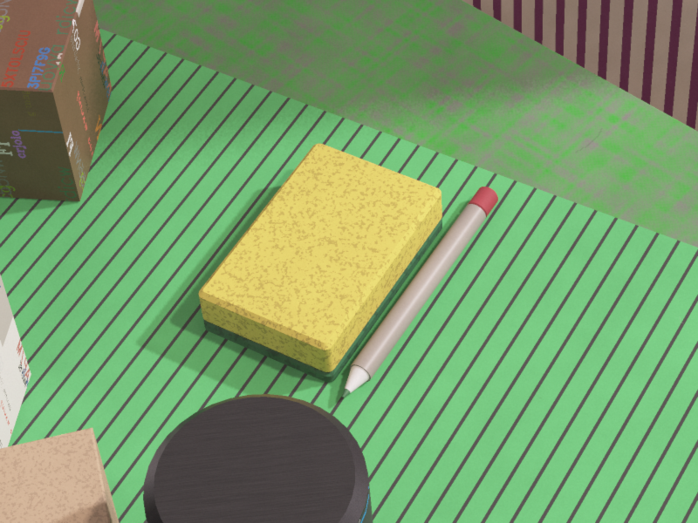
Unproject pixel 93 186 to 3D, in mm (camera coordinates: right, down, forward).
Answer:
(-113, -34, 889)

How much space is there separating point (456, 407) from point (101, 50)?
24.2 cm

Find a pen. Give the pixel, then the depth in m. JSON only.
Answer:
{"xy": [420, 288], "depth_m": 0.828}

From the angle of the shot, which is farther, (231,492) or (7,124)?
(7,124)

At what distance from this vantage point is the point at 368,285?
0.811m

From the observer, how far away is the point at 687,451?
30.69 inches

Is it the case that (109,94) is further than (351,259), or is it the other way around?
(109,94)

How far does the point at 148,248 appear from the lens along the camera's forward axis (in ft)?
2.834

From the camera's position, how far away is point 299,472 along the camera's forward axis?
65.2 centimetres

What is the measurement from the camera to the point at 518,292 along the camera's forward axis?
836mm

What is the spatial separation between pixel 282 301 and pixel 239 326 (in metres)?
0.021

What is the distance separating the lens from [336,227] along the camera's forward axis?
83.2 centimetres

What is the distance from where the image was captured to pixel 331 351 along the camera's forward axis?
796 mm

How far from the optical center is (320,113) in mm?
910

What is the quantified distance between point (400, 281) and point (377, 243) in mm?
22

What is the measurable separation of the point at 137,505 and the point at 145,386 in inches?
2.26

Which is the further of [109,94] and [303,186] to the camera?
[109,94]

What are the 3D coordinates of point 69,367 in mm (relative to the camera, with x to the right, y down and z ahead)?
(-115, 44, 825)
